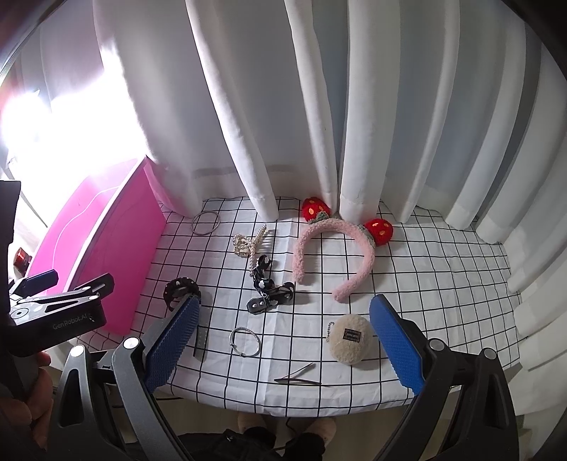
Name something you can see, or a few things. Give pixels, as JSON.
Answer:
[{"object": "bracelet", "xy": [245, 341]}]

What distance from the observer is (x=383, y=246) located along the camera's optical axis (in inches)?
16.20

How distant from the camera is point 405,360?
68 mm

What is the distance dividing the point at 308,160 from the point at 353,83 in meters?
0.175

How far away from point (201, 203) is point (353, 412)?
54.3 cm

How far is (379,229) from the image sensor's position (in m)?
0.396

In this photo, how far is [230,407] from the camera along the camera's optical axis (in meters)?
0.257

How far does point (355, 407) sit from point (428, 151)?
1.407 ft

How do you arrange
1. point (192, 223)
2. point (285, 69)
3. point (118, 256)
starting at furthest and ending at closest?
point (192, 223) > point (118, 256) > point (285, 69)

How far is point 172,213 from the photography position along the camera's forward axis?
0.511 metres

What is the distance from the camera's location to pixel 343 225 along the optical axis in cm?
41.5

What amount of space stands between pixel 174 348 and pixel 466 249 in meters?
0.570

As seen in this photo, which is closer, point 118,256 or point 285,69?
point 285,69

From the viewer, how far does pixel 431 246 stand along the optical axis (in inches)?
15.74

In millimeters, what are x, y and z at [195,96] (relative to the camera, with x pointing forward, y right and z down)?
(319, -168, -273)

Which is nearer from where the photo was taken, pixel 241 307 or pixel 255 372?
pixel 255 372

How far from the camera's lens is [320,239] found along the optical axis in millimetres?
431

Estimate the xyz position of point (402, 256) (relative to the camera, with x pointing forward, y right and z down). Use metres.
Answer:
(0.393, 0.237, 0.029)
